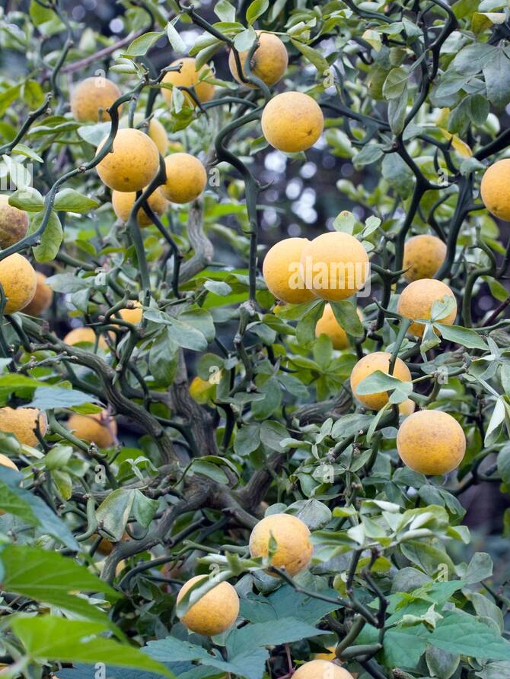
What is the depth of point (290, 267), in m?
0.98
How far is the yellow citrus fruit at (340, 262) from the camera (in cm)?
92.8
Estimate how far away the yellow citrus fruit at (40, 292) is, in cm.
129.1
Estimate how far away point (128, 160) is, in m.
1.03
